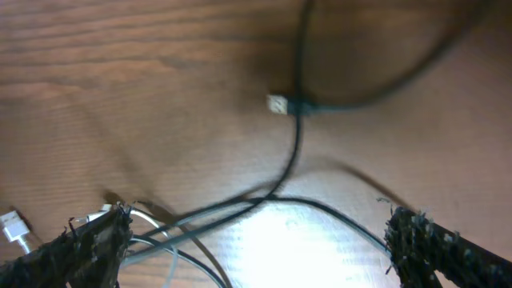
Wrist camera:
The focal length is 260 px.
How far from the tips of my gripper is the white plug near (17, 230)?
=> 10.9 inches.
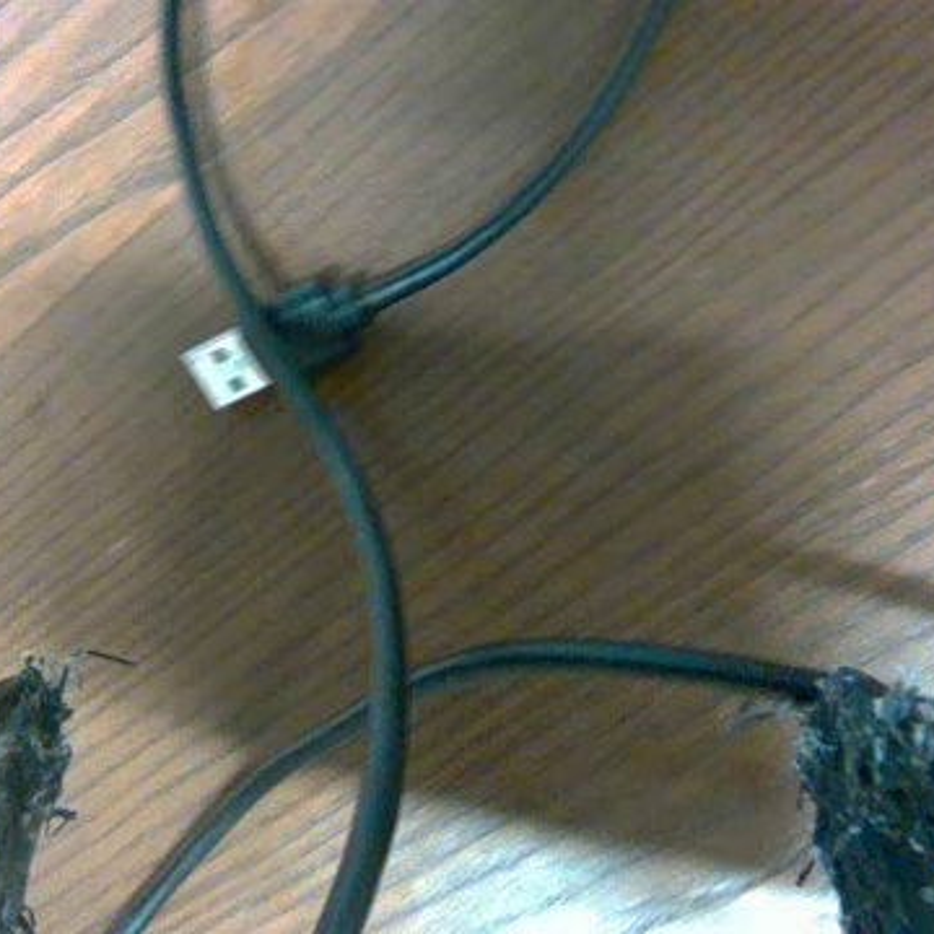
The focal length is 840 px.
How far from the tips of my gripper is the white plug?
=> 3.5 inches.
